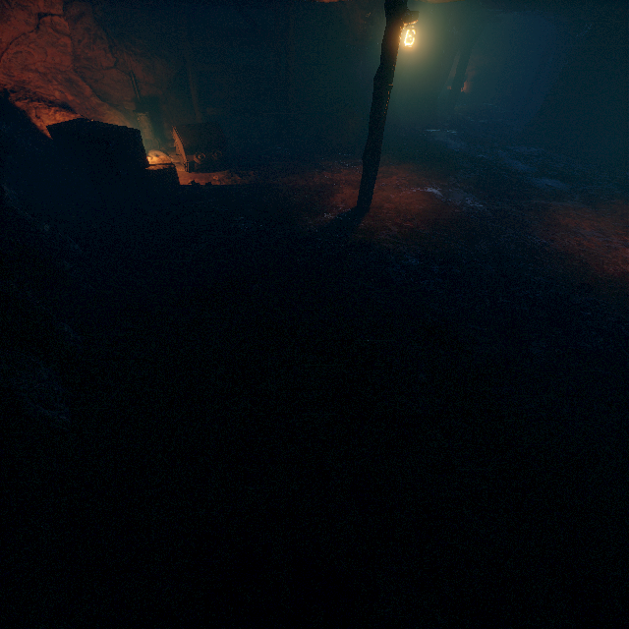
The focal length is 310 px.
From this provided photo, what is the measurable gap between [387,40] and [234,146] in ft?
24.1

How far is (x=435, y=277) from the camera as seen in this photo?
7.00 meters

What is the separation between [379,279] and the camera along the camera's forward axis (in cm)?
674

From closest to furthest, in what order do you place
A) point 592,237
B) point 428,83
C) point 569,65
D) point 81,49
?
point 592,237 → point 81,49 → point 569,65 → point 428,83

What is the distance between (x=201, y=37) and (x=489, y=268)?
39.1 feet

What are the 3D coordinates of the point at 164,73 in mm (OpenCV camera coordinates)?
(-5384, -8667, 11297)

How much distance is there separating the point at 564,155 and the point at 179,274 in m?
16.7

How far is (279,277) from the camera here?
21.5ft

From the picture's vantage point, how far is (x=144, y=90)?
1145cm

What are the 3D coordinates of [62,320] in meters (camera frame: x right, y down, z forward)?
(-4.28, 0.11, 5.34)

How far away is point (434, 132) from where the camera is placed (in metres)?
15.0

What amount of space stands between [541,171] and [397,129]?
20.8 ft

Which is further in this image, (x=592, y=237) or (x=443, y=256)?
(x=592, y=237)

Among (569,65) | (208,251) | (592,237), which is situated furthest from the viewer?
(569,65)

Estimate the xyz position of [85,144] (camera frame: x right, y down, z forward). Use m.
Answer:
(-5.68, -4.19, 7.78)

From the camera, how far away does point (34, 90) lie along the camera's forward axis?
8.91m

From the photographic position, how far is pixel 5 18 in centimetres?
777

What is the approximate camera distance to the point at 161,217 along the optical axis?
8.14 meters

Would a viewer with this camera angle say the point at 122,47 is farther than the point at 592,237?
Yes

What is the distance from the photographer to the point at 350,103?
42.5 ft

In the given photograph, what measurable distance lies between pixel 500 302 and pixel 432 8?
13307mm

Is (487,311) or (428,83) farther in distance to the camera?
(428,83)

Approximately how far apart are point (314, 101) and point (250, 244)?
8.76 metres
